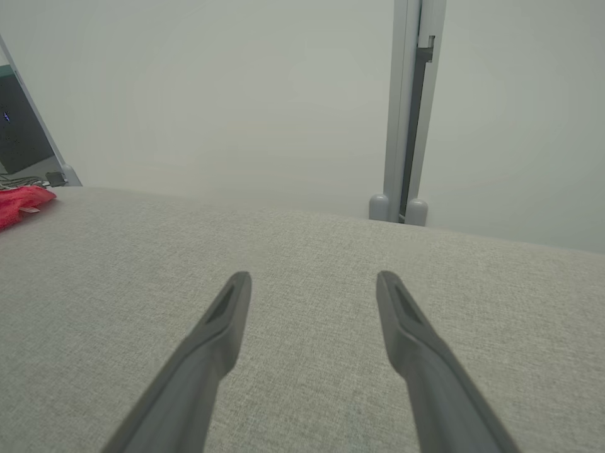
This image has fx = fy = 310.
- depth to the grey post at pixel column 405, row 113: 0.545 meters
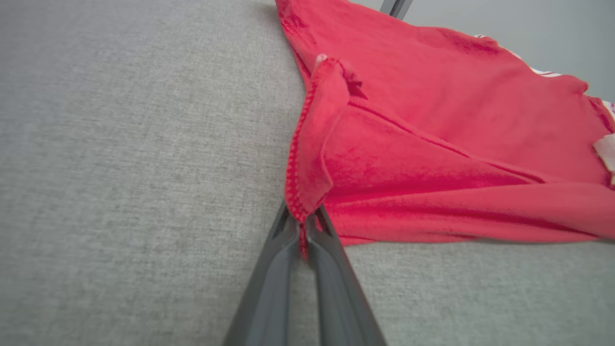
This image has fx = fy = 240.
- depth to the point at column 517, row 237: 0.124 meters
